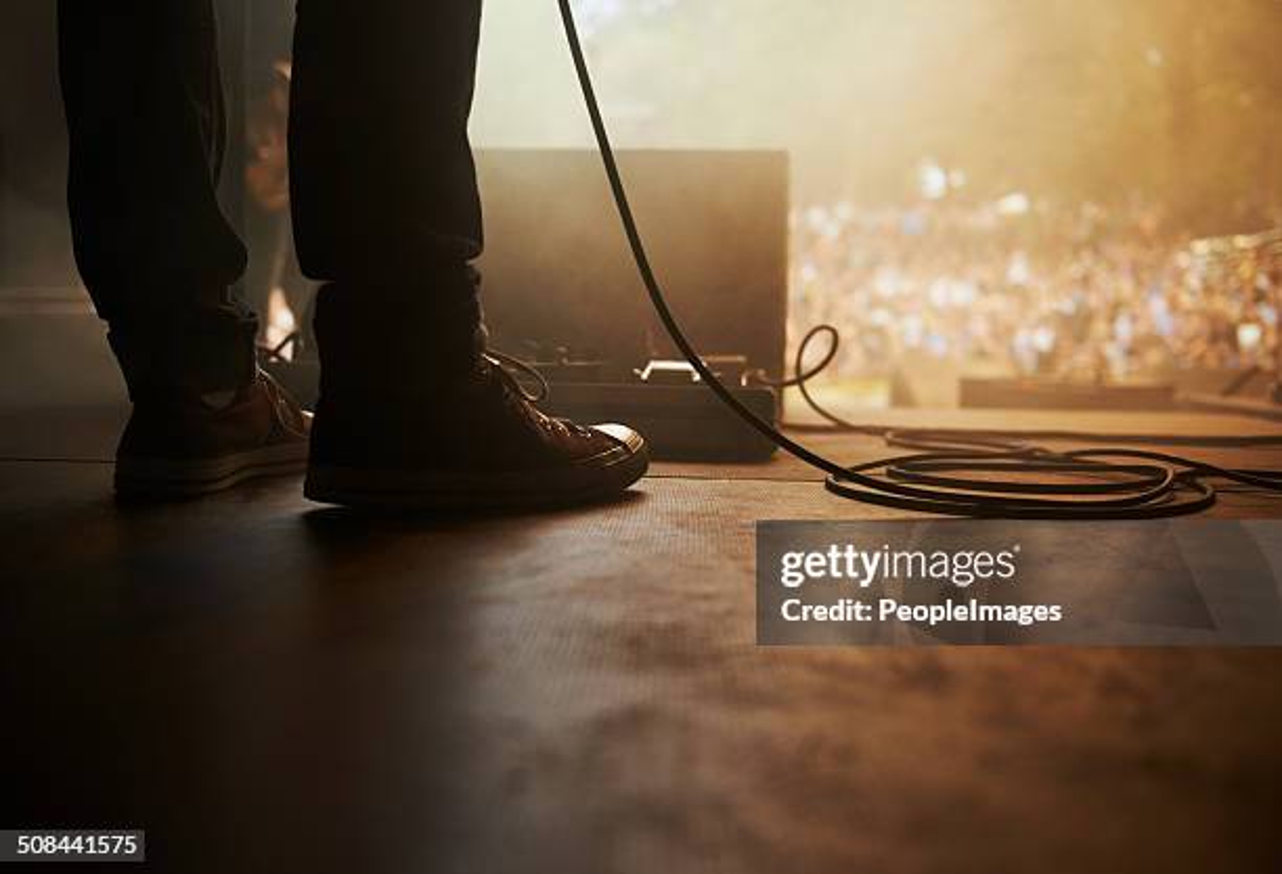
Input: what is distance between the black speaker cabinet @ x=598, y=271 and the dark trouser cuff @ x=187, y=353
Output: about 4 ft
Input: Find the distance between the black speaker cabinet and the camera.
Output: about 10 ft
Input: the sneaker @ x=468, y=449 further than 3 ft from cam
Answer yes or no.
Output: yes
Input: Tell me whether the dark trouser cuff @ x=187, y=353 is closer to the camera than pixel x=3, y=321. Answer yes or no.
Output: yes
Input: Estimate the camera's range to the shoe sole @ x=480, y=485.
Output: about 5 ft
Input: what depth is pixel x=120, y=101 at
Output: about 6 ft
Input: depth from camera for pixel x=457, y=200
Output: about 5 ft
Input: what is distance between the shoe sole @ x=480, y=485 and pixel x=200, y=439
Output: about 1 ft
